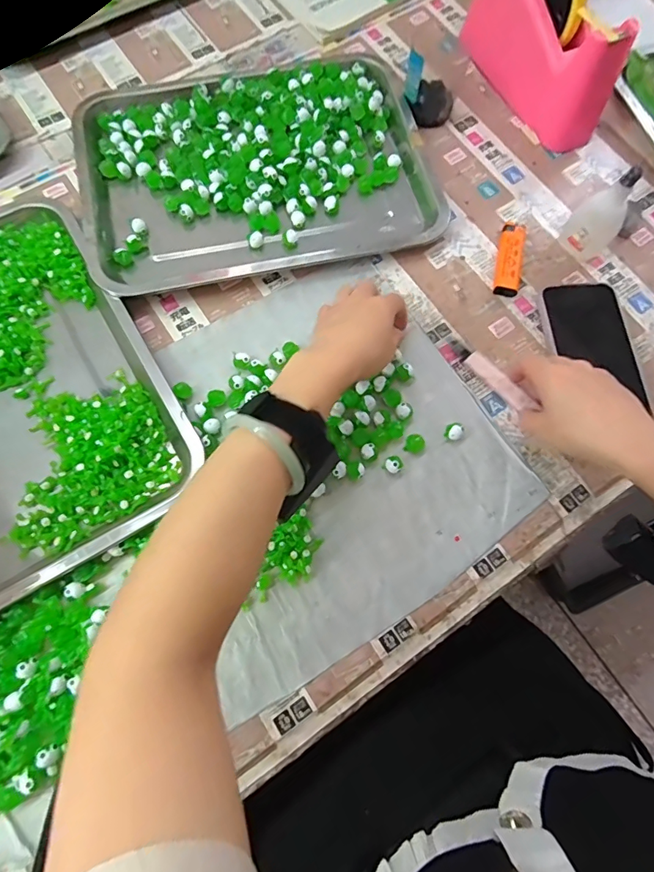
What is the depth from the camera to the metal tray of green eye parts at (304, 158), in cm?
48.1
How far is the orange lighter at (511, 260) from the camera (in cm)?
45.9
